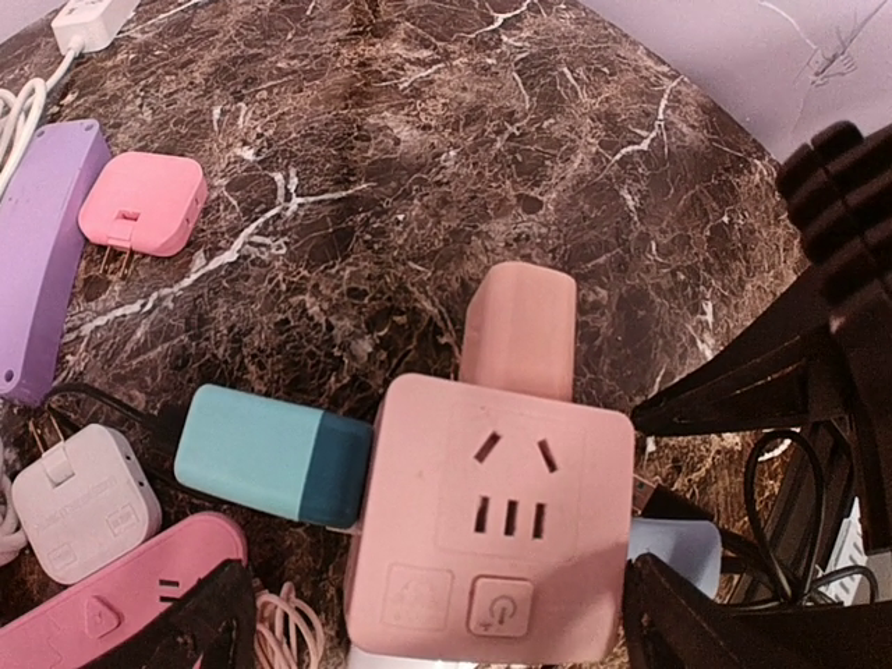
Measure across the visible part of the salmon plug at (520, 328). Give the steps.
True size ≈ 3.1 cm
Edge pixels: (466, 321), (575, 335)
Size in the image = sqrt((575 - 466)^2 + (335 - 321)^2) = 110 px
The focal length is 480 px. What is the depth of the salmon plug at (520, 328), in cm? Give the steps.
Distance = focal length * true size / size in the image = 480 * 3.1 / 110 = 13.5 cm
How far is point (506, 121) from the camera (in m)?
0.298
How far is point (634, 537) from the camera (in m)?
0.112
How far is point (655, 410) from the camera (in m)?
0.138
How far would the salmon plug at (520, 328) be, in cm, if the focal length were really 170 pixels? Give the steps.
Distance = focal length * true size / size in the image = 170 * 3.1 / 110 = 4.8 cm
